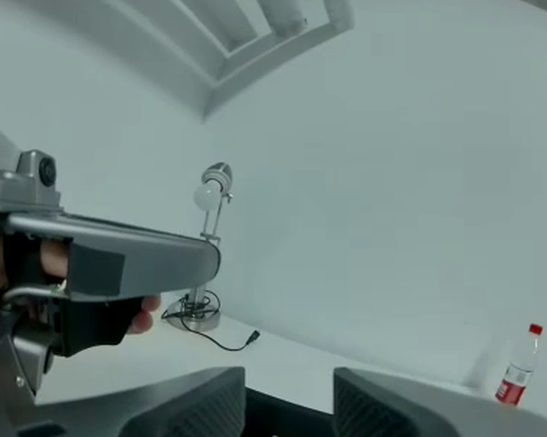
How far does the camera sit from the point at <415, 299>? 462 mm
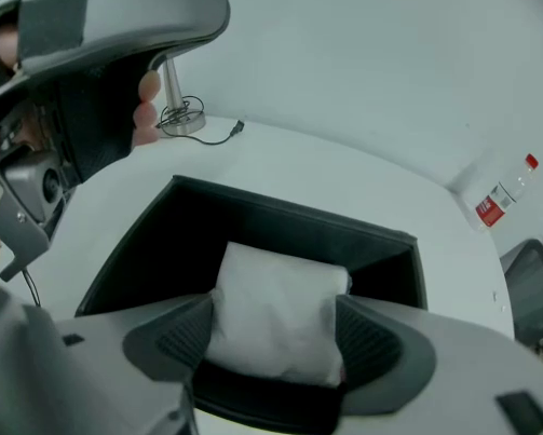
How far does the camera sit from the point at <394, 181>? 301 mm
